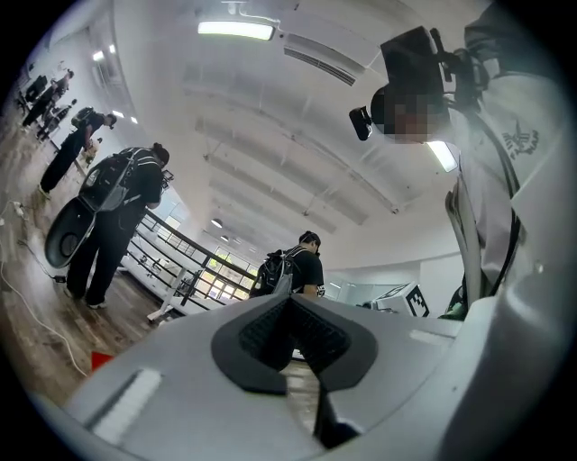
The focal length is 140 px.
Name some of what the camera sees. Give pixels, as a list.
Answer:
- red box (97, 361)

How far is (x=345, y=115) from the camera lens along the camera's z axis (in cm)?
163.5
